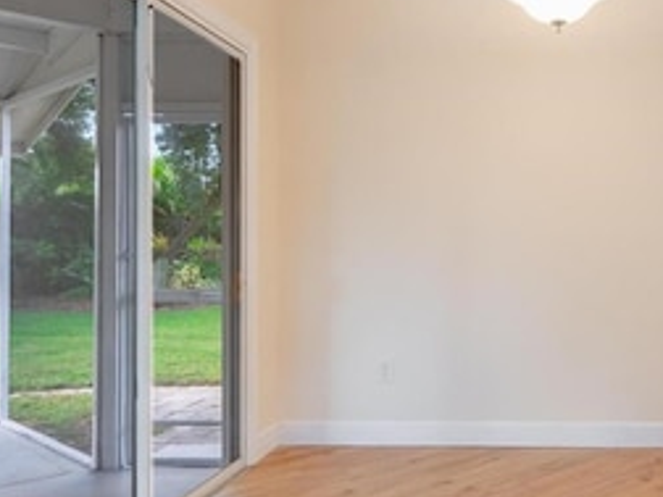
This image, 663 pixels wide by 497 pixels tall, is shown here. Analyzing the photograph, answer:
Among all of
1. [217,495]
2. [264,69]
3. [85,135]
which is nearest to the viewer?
[85,135]

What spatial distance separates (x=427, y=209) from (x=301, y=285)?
2.84ft

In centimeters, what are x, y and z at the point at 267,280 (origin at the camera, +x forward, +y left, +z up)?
(454, 32, -18)

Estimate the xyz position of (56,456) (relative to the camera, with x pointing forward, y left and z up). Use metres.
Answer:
(3.12, 0.94, -0.75)

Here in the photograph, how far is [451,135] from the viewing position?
443 centimetres

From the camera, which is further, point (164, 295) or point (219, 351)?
point (219, 351)

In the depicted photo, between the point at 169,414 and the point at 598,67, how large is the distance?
2.88 m

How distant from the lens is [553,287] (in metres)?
4.27

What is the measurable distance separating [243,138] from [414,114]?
96 centimetres

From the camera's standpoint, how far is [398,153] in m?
4.51

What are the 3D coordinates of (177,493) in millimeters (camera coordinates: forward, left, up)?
(3699, 635, -1086)

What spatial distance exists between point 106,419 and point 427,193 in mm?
2070

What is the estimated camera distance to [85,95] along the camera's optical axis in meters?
3.16

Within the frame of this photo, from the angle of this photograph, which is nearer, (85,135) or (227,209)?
(85,135)

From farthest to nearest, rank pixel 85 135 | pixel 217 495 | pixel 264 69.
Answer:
pixel 264 69
pixel 217 495
pixel 85 135

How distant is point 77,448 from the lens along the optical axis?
127 inches

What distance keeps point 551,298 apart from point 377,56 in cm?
174

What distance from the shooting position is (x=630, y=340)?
13.6ft

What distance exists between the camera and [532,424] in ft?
14.1

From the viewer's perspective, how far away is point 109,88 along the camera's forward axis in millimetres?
3270

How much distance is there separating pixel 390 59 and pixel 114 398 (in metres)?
2.38

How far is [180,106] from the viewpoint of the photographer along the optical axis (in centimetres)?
376

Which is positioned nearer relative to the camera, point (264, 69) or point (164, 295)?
point (164, 295)
